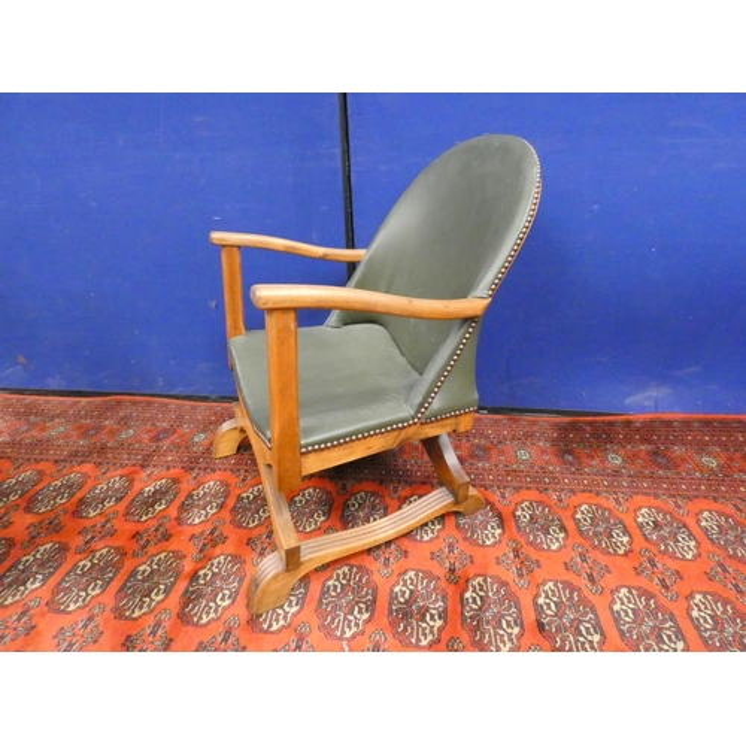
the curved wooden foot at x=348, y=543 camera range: 1.22 m
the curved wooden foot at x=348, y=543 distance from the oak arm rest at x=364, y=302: 0.62 m
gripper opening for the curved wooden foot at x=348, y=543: 0.06 m
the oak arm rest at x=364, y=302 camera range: 0.93 m
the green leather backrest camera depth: 1.21 m
